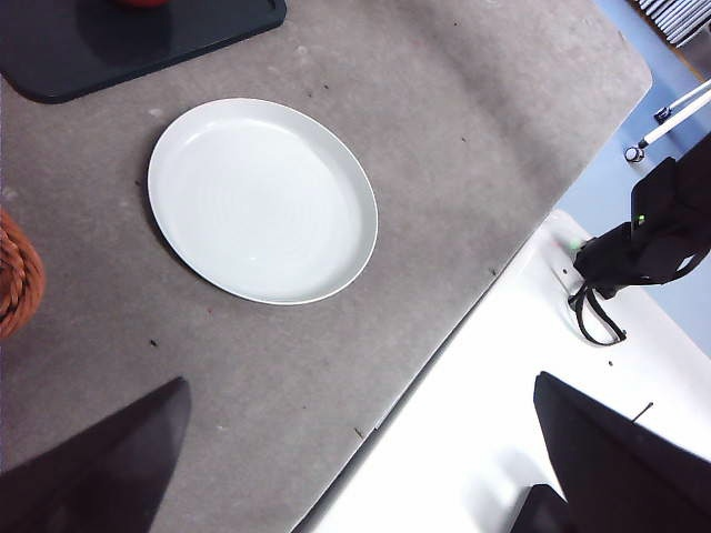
### how wide would u say the plate at (261, 199) is
A. 5.1 inches
B. 7.5 inches
B.

